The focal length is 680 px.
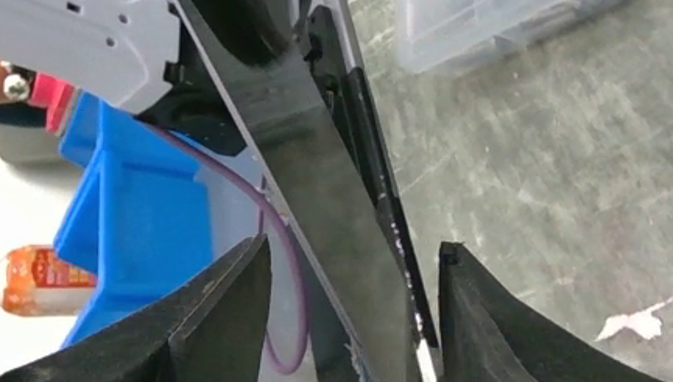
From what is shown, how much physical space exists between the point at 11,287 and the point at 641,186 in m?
0.781

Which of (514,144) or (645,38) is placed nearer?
(645,38)

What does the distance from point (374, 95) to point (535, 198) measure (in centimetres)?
18.0

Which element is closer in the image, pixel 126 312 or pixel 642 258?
pixel 642 258

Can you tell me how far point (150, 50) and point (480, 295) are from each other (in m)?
0.349

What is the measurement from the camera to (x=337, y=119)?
1.672 feet

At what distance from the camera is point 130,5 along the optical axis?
0.411m

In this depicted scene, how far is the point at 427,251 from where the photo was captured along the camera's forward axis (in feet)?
1.373

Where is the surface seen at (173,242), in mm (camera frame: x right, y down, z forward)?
(-159, 50, 679)

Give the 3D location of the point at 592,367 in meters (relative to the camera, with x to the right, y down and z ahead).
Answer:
(0.030, 0.021, 0.078)

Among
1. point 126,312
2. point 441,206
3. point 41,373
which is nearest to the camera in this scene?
point 41,373

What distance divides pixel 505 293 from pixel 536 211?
25.1 centimetres

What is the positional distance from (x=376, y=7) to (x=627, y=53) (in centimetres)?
24.0

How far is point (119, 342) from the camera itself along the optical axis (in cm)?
9.0

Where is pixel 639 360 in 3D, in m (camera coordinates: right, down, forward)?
(0.131, 0.073, 0.285)

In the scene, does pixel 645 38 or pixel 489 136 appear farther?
pixel 489 136

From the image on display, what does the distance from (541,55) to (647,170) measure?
96mm

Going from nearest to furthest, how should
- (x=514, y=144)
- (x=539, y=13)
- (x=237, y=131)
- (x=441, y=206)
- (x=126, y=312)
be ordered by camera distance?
(x=539, y=13)
(x=514, y=144)
(x=441, y=206)
(x=237, y=131)
(x=126, y=312)

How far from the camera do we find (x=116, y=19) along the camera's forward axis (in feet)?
1.324

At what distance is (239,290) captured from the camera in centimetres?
11.6

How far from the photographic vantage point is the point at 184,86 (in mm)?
427

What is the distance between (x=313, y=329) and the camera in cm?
50.6

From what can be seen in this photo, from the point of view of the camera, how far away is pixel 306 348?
515 millimetres
